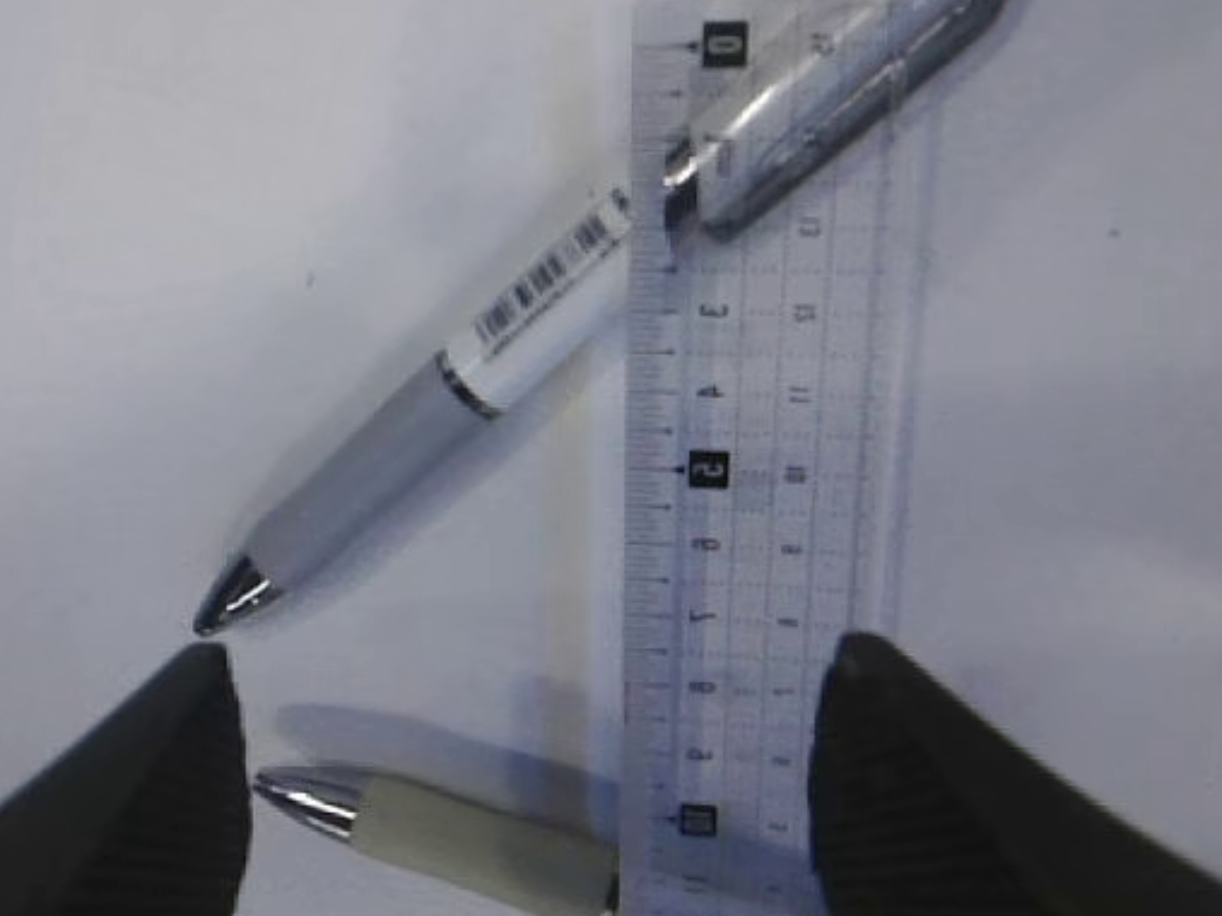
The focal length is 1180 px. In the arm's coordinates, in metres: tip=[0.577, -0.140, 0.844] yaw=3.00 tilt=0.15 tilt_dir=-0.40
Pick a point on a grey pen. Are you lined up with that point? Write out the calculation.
Grey pen: pixel (432, 413)
Spot straight below the gripper: (562, 482)
Error right in the picture ~ -0.016 m
Error up in the picture ~ 0.013 m
Picture right, in the arm's axes = (cos(yaw), sin(yaw)) = (cos(3.00), sin(3.00)) = (-0.990, 0.141)
Picture up, in the arm's axes = (-sin(yaw), cos(yaw)) = (-0.141, -0.990)
Move = error right * picture right + error up * picture up = -0.016 * (-0.990, 0.141) + 0.013 * (-0.141, -0.990) = (0.014, -0.015) m
New position = tip + move = (0.577, -0.140) + (0.014, -0.015) = (0.591, -0.155) m
Distance to move = sqrt(0.014**2 + (-0.015)**2) = 0.021 m
Lined up (within 0.02 m)? 0.021 >= 0.02, so no
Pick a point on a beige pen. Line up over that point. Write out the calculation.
Beige pen: pixel (480, 842)
Spot straight below the gripper: (562, 482)
Error right in the picture ~ -0.010 m
Error up in the picture ~ -0.052 m
Picture right, in the arm's axes = (cos(yaw), sin(yaw)) = (cos(3.00), sin(3.00)) = (-0.990, 0.141)
Picture up, in the arm's axes = (-sin(yaw), cos(yaw)) = (-0.141, -0.990)
Move = error right * picture right + error up * picture up = -0.010 * (-0.990, 0.141) + (-0.052) * (-0.141, -0.990) = (0.017, 0.050) m
New position = tip + move = (0.577, -0.140) + (0.017, 0.050) = (0.594, -0.090) m
Distance to move = sqrt(0.017**2 + 0.050**2) = 0.053 m
Lined up to begin with (within 0.02 m)? 0.053 >= 0.02, so no
